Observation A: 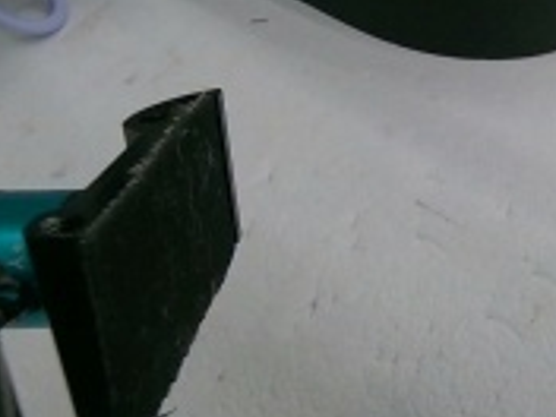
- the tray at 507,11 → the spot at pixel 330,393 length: 131 mm.
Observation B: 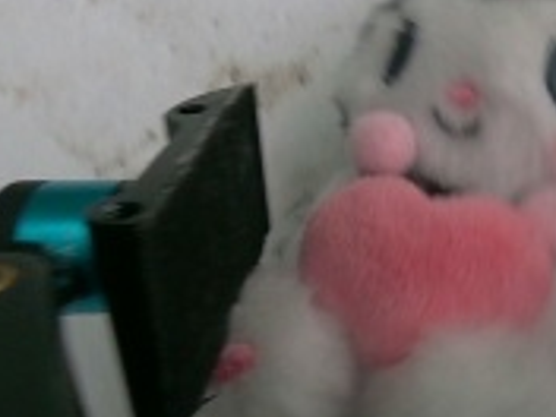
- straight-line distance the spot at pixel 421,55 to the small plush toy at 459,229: 24 mm.
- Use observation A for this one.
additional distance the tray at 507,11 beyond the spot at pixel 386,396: 45 mm.
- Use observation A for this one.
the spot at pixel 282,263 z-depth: 186 mm.
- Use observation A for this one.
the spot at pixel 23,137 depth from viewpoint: 213 mm.
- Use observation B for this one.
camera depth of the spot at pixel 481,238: 72 mm.
